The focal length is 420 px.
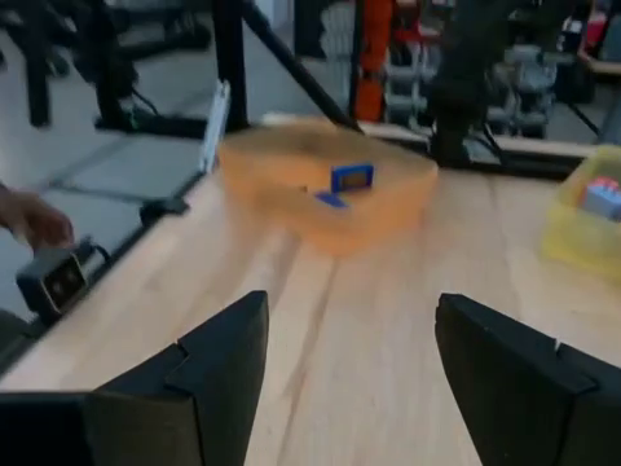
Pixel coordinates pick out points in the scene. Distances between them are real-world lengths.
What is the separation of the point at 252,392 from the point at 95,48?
780 millimetres

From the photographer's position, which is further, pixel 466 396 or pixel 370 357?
pixel 370 357

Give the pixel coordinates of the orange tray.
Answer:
[281,181]

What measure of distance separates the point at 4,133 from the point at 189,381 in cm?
350.1

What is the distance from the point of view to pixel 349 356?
1.156ft

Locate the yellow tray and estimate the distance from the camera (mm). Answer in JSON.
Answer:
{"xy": [578, 240], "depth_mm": 452}

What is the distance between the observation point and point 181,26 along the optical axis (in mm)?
863

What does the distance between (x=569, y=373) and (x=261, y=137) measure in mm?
600

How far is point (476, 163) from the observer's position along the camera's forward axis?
2.167 ft

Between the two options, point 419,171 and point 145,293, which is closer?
point 145,293

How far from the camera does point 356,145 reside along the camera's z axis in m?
0.626

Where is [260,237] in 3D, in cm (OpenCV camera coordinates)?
(-5.9, 0.5, 49.9)

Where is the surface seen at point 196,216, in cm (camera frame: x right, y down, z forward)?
(-14.7, -2.1, 53.5)

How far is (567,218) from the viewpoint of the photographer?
1.481 feet

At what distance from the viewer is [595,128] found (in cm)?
305.2

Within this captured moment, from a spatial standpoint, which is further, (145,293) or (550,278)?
(550,278)

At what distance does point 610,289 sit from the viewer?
434 millimetres

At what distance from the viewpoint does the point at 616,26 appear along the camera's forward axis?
5.914 feet

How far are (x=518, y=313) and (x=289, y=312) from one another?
220 millimetres
